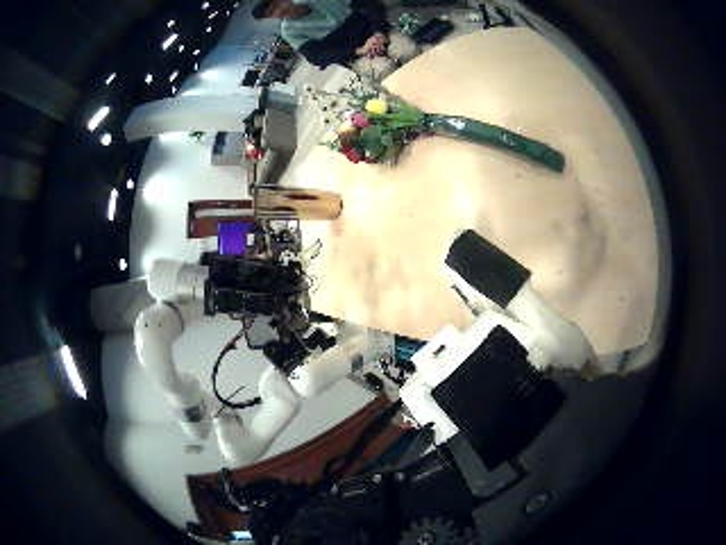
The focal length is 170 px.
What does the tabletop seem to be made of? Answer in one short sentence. It looks like light-coloured wood or a wood-like laminate.
distance from camera to the spot at (452, 128)? Reply in plain English. Roughly 23 cm.
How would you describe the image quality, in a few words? Blurry, with fisheye distortion and dark edges.
is the spot at (273, 132) further away than 500 cm from cam No.
What's the camera depth reading for the spot at (277, 366)? Reply in plain English. About 23 cm.
Work out how far the spot near (300, 205) is from the camera's viewpoint. Reply in plain English. Its depth is about 48 cm.
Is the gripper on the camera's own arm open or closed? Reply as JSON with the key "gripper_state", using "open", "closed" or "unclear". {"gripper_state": "unclear"}
